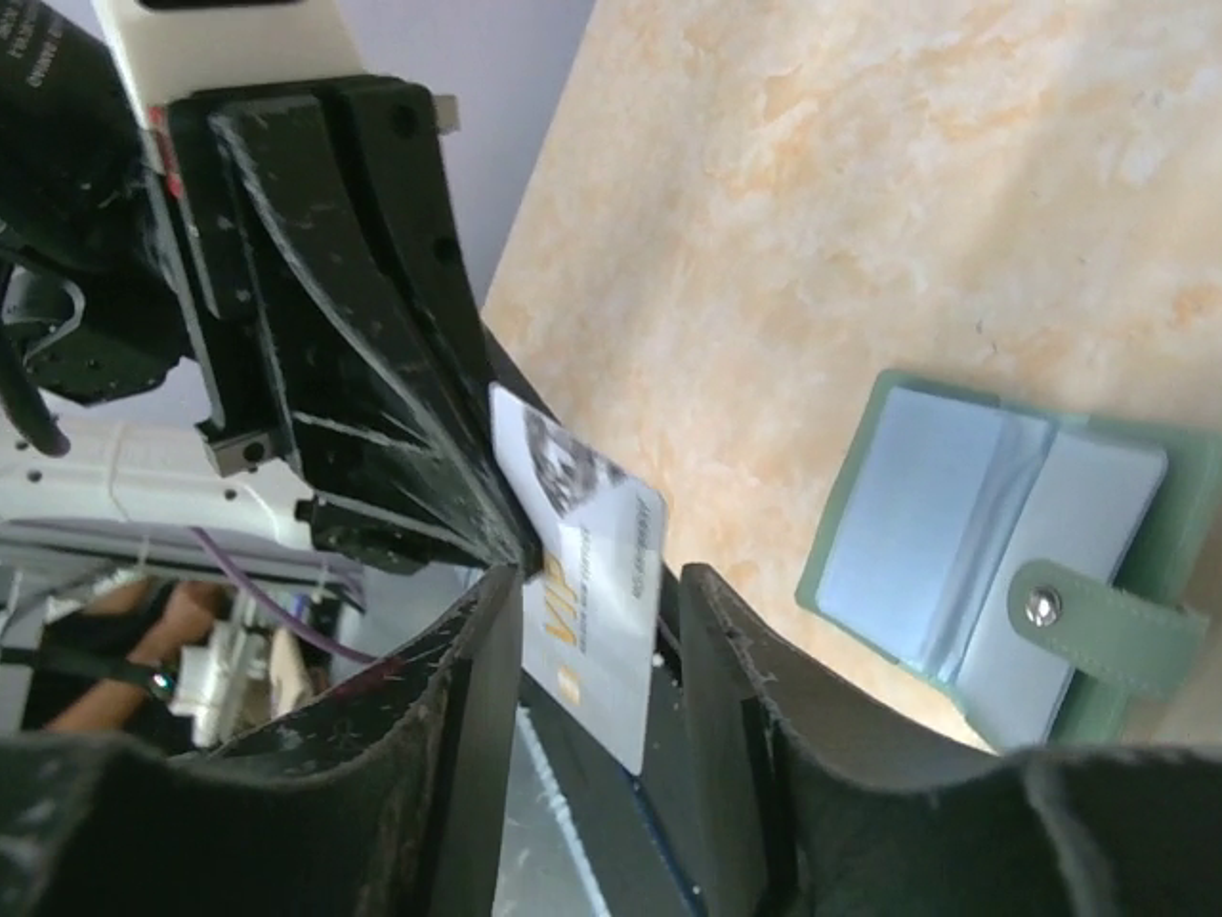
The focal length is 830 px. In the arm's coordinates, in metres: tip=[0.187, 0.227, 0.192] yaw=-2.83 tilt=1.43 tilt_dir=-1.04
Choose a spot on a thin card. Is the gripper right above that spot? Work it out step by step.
Thin card: at (596, 511)
Going straight down, the gripper lands at: (1039, 669)
Error right in the picture ≈ -0.012 m
Error up in the picture ≈ 0.019 m
Picture right, in the arm's axes = (cos(yaw), sin(yaw)) = (cos(-2.83), sin(-2.83)) = (-0.952, -0.307)
Picture up, in the arm's axes = (-sin(yaw), cos(yaw)) = (0.307, -0.952)
Move = error right * picture right + error up * picture up = -0.012 * (-0.952, -0.307) + 0.019 * (0.307, -0.952) = (0.017, -0.014) m
New position = tip + move = (0.187, 0.227) + (0.017, -0.014) = (0.204, 0.213) m
Length of the move = sqrt(0.017^2 + (-0.014)^2) = 0.022 m
Lined up (within 0.02 m)? 0.022 >= 0.02, so no
